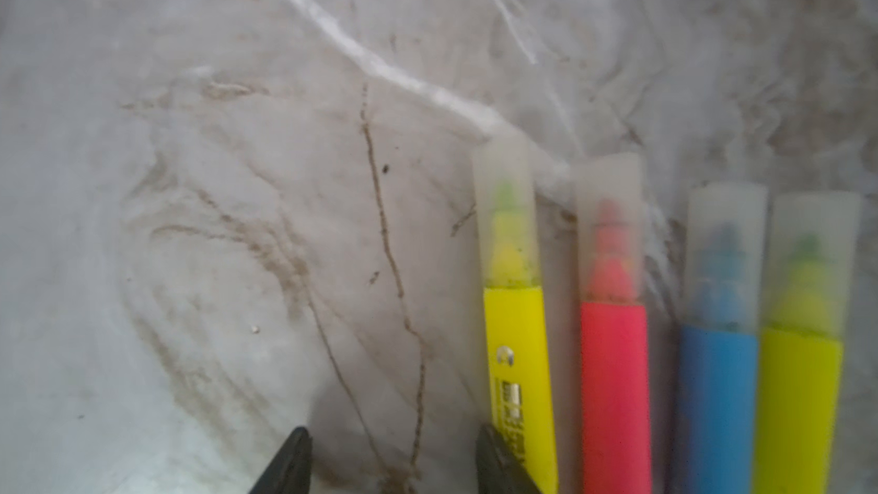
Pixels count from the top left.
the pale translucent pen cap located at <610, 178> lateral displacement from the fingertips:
right 2.5 in
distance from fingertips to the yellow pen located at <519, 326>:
1.8 in
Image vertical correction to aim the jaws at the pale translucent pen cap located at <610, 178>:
up
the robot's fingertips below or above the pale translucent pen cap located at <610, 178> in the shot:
below
